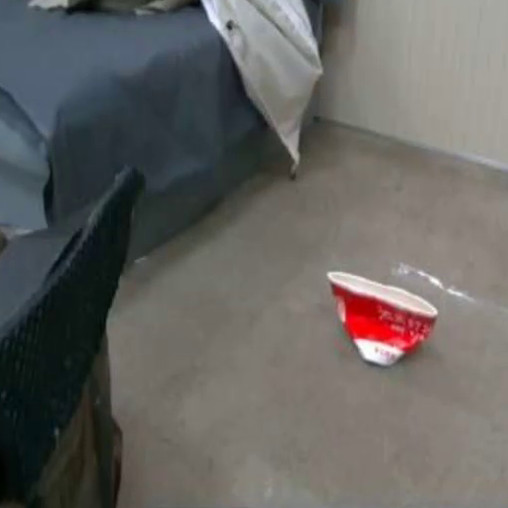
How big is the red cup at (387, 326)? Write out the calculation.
Real size ~ 13.1 cm
Edges: (337, 311), (426, 338)
Size in the image = sqrt((426 - 337)**2 + (338 - 311)**2) = 93 px
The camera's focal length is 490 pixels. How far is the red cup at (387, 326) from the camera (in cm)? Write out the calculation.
Distance from the camera = focal length * real size / size in the image = 490 * 13.1 / 93 = 69.0 cm
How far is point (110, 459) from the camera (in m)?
0.41
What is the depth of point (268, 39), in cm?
94.7
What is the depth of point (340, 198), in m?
1.06
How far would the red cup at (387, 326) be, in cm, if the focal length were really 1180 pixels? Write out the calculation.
Distance from the camera = focal length * real size / size in the image = 1180 * 13.1 / 93 = 166.2 cm
